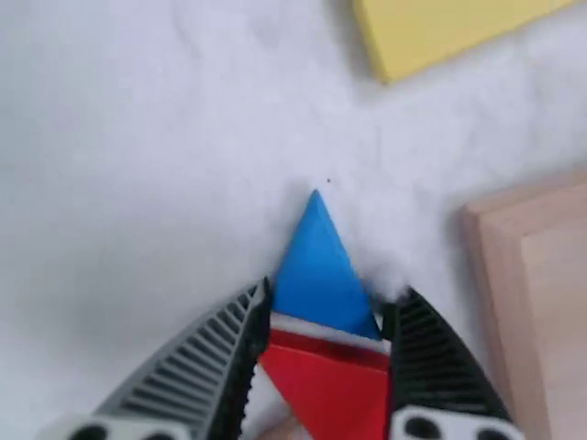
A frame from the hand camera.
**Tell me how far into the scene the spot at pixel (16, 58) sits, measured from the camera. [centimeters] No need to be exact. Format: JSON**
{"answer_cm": 10}

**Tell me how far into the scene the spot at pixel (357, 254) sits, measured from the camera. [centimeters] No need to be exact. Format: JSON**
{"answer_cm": 11}

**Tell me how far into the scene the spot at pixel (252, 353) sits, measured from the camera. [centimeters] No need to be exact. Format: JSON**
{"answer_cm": 11}

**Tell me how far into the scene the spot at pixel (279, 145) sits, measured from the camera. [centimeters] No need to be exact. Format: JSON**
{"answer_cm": 10}

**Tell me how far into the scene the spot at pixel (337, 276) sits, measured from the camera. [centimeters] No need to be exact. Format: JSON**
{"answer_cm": 11}

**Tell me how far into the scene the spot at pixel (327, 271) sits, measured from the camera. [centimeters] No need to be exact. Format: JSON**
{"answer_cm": 11}

